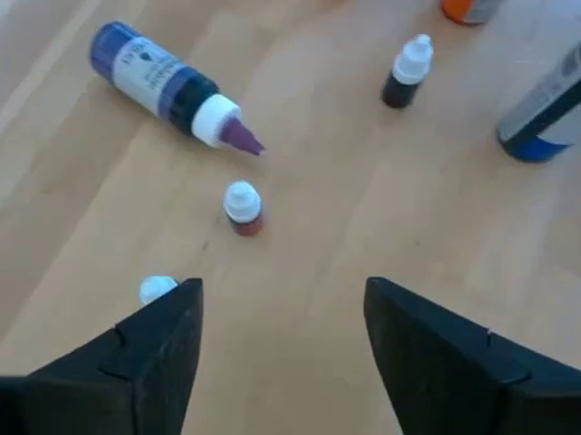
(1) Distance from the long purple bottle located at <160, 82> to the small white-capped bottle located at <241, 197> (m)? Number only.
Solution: 0.086
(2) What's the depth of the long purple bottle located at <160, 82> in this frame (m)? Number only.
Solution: 0.226
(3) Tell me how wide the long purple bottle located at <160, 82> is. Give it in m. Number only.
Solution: 0.032
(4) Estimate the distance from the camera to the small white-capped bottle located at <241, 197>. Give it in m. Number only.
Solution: 0.193
